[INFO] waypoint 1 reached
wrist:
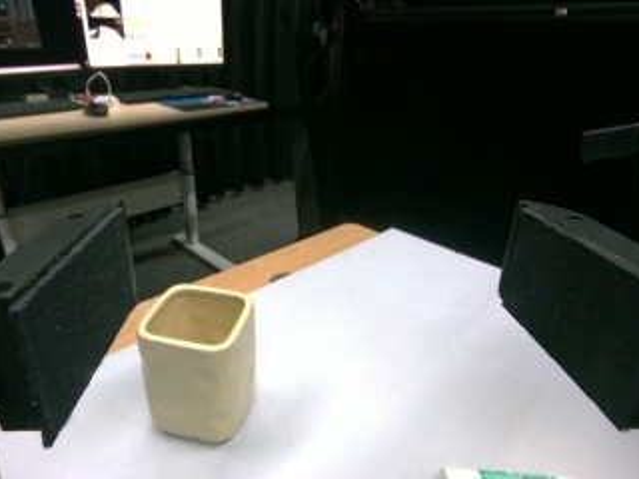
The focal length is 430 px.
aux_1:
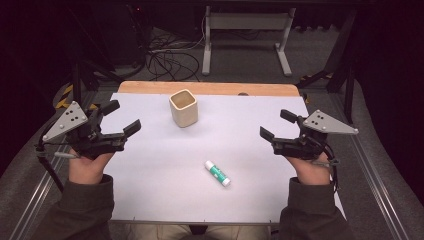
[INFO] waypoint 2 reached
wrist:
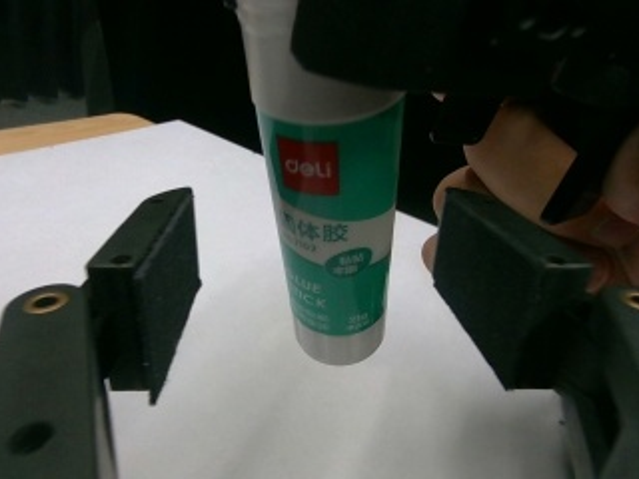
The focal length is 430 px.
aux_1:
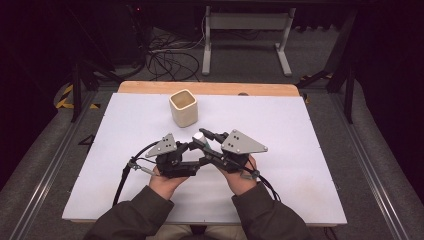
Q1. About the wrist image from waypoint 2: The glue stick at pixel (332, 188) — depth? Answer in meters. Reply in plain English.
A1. 0.075m.

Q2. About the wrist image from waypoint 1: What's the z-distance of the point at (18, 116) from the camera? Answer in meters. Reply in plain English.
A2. Around 1.218m.

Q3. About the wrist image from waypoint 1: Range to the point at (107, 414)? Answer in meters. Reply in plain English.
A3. Approximately 0.379m.

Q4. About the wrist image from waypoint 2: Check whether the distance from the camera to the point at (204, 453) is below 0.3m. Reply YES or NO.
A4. YES

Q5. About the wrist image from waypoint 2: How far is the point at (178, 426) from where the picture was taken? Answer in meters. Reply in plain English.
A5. Estimated at 0.198m.

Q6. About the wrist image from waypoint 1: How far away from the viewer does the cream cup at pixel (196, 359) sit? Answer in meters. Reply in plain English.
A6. The depth is 0.314m.

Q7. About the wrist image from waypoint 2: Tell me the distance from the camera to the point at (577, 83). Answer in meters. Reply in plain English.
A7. It's roughly 0.058m from the lens.

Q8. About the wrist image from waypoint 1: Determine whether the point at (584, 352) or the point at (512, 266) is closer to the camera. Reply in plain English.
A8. It's the point at (584, 352).

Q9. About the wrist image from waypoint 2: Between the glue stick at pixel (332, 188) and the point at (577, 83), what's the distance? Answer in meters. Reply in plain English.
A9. Roughly 0.037m in a straight line.

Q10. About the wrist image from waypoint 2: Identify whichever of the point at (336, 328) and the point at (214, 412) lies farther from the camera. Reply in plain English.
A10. the point at (214, 412)

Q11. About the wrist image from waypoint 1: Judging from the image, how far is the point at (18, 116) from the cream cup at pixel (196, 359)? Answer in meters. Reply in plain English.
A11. Estimated: 1.296m.

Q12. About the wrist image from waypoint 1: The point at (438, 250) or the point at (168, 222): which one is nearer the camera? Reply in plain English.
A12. The nearer one is the point at (438, 250).

